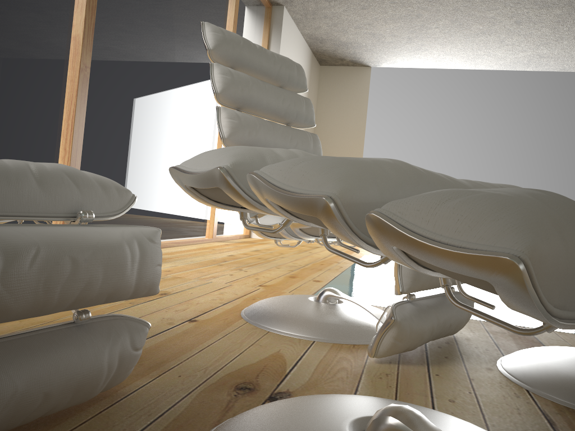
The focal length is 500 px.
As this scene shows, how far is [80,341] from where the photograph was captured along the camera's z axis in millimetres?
764

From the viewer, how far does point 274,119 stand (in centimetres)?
192

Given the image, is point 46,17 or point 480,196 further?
point 46,17

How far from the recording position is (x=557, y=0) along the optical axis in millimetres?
4500

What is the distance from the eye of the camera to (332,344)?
1.35 m

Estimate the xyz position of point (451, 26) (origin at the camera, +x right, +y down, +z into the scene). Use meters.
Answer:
(1.75, -1.86, 5.31)

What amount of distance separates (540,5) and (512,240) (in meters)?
5.19

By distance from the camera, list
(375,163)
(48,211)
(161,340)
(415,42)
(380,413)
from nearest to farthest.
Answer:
(375,163) → (380,413) → (48,211) → (161,340) → (415,42)

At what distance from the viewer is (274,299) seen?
5.42ft

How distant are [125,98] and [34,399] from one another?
7.85 feet

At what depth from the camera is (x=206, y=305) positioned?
5.58 feet

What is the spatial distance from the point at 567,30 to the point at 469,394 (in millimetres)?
5255

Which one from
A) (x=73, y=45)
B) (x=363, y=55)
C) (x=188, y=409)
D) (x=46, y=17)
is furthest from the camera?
(x=363, y=55)

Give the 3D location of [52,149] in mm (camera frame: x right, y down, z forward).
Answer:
(-1089, -236, 2306)

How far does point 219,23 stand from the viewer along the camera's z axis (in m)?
4.00

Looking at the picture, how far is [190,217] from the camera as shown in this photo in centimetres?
380

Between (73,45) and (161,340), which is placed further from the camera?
(73,45)

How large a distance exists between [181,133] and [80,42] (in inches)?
46.7

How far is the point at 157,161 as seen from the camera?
3.25 meters

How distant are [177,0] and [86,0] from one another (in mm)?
1004

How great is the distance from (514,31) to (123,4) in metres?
4.25

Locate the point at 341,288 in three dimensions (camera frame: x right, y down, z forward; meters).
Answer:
(0.26, 0.42, 2.36)

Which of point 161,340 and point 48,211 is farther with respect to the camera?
point 161,340
